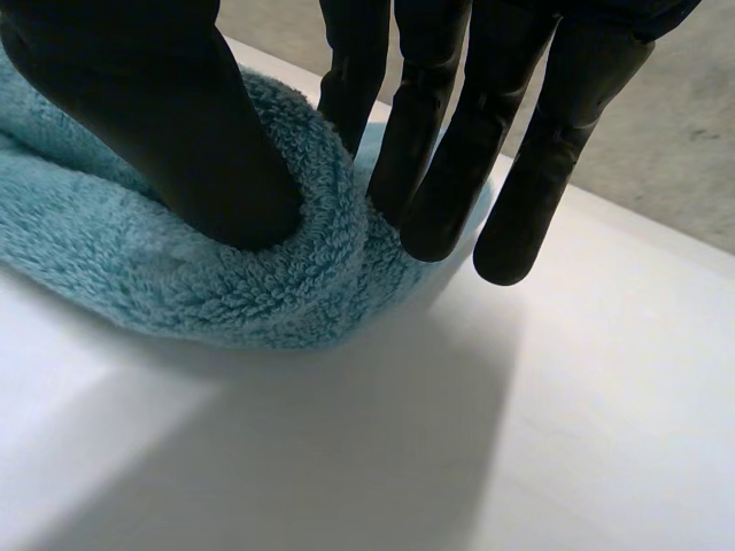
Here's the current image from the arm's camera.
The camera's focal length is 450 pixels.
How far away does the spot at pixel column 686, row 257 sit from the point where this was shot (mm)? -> Approximately 454mm.
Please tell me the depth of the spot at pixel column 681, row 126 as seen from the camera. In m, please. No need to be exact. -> The spot at pixel column 681, row 126 sits about 0.52m away.
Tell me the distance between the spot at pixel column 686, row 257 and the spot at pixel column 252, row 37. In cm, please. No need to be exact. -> The distance is about 67cm.
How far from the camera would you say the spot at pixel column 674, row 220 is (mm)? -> About 554mm.
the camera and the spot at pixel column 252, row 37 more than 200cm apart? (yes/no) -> no
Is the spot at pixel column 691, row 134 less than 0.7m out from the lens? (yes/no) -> yes
